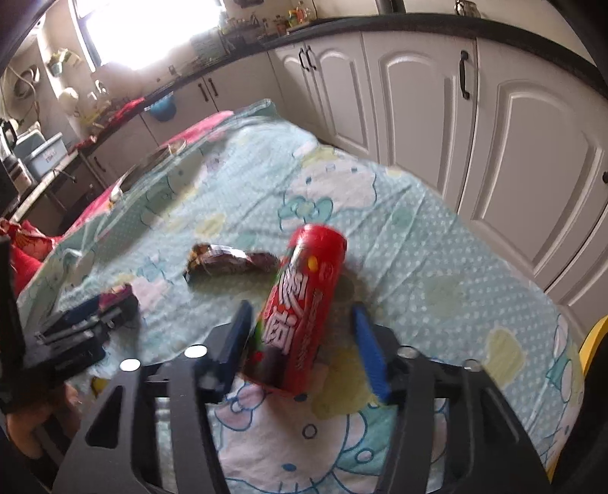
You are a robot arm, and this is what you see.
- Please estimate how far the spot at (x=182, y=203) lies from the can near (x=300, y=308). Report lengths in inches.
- 8.2 in
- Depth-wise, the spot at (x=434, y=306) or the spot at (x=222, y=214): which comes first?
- The spot at (x=434, y=306)
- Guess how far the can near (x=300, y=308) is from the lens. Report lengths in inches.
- 4.2 in
